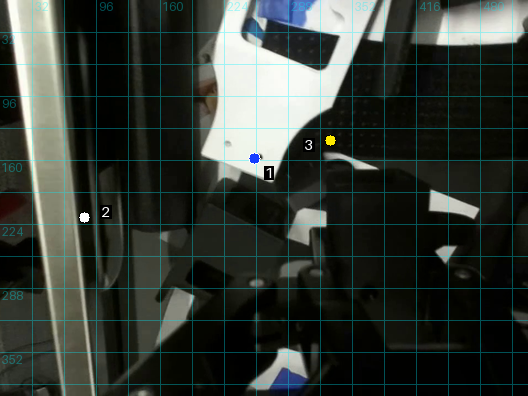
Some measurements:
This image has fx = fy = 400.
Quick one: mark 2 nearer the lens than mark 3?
Yes.

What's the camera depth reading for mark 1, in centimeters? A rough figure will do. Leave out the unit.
21

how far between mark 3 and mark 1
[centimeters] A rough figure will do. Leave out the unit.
5

